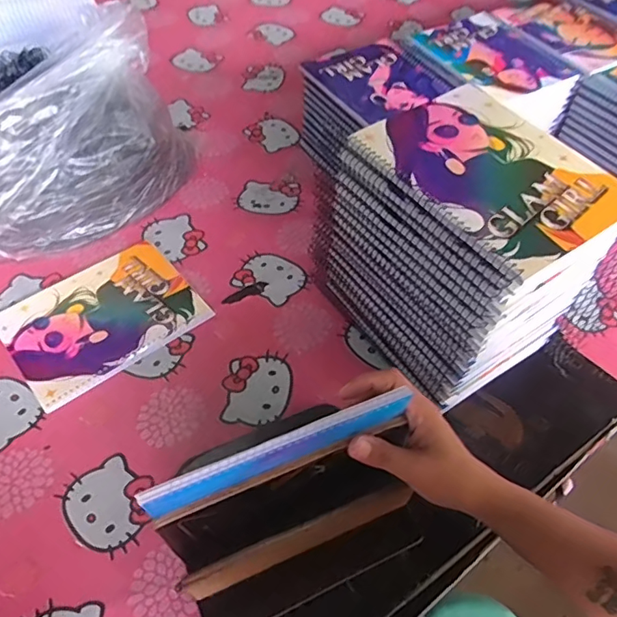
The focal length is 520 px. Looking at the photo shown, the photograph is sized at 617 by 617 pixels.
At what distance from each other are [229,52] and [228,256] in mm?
517

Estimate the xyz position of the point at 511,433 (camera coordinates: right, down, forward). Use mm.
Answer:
(208, 128, 519)

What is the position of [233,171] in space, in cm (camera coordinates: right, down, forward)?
(-10.7, -19.7, 76.1)

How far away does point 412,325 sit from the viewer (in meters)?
0.484

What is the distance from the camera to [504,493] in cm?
40.2

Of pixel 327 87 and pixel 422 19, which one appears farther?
pixel 422 19

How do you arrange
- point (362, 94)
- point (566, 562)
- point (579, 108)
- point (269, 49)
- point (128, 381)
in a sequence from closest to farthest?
point (566, 562) → point (128, 381) → point (362, 94) → point (579, 108) → point (269, 49)

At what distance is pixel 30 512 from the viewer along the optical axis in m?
0.464

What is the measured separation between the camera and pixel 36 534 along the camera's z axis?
45.3cm

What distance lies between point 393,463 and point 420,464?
20 millimetres

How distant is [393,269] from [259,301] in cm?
20.1

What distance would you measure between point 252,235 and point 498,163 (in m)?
0.345

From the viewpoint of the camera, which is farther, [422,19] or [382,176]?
[422,19]

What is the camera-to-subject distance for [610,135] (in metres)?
0.735

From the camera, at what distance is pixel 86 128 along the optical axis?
0.600m

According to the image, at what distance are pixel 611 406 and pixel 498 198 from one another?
301mm

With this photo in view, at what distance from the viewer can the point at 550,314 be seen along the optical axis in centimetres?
48.1

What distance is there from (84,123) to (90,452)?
362 millimetres

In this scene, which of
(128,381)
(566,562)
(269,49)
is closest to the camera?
(566,562)

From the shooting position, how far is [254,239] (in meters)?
0.679

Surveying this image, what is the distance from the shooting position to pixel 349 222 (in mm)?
498

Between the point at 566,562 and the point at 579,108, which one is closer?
the point at 566,562

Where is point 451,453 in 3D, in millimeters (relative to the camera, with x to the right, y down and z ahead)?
(111, 112, 392)
